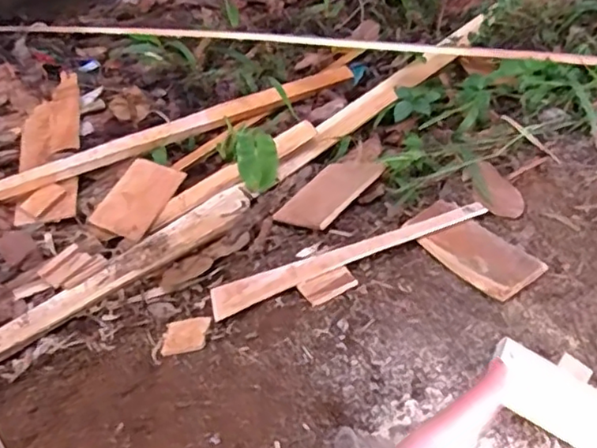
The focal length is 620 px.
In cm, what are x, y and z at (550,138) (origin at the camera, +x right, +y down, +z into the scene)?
(38.4, -13.1, 94.3)

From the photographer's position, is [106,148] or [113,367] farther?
[106,148]

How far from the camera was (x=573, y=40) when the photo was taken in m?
1.042

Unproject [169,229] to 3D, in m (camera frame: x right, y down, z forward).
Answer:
(-0.215, 0.009, 1.029)

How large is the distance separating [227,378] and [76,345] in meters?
0.262

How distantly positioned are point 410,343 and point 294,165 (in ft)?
1.411

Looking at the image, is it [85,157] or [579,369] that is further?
[85,157]

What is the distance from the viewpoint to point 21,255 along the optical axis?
1022 mm

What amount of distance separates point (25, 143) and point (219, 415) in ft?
2.345

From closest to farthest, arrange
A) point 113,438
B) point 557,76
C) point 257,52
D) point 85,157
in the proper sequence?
point 113,438, point 557,76, point 85,157, point 257,52

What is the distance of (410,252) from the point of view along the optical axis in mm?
854

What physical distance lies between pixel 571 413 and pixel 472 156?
0.443m

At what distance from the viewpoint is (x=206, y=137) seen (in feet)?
3.924

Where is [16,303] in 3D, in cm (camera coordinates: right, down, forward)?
(-43.6, 12.3, 95.4)

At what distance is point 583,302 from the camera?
0.769 metres

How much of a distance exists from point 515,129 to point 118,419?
704mm

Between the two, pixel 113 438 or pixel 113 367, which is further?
pixel 113 367

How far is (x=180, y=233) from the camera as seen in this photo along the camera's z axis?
3.287 feet

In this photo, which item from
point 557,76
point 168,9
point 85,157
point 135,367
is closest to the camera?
point 135,367

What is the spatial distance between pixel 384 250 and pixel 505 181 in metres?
0.208

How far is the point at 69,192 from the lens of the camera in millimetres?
1095

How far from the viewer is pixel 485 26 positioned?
1.146 m

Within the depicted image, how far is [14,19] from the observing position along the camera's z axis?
1.547 m
